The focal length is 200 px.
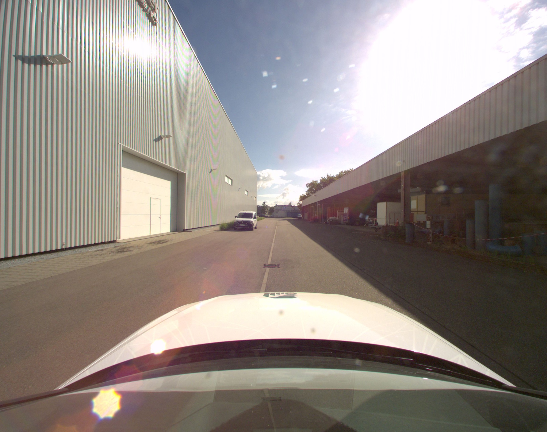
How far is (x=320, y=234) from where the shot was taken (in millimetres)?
15271

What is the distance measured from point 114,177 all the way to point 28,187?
3119 millimetres

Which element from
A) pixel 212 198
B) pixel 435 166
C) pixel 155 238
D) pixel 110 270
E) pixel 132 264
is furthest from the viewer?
pixel 212 198

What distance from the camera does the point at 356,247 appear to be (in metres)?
9.14

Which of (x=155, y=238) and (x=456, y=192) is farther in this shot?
(x=456, y=192)

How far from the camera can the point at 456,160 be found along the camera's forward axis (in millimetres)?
14234

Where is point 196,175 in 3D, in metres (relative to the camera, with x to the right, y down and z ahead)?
(-6.95, -3.32, 17.51)

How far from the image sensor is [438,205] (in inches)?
501

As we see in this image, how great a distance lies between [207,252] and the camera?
8133mm

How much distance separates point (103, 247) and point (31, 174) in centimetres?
317

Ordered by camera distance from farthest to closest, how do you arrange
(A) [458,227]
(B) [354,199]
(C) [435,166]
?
(B) [354,199] → (C) [435,166] → (A) [458,227]

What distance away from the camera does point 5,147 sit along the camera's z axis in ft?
17.4

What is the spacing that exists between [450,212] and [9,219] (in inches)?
760

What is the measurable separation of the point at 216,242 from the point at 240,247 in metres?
2.02

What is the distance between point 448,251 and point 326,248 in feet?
14.7

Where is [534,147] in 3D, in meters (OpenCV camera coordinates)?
(13.88, -3.61, 11.07)

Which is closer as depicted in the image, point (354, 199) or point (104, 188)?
point (104, 188)

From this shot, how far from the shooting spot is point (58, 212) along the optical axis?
6.63m

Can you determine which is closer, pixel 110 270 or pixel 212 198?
pixel 110 270

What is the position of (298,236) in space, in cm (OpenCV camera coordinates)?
(144, 148, 1421)

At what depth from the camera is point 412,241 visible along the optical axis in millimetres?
10119

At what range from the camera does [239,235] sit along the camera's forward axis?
14.7 m

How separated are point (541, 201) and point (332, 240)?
1333 cm
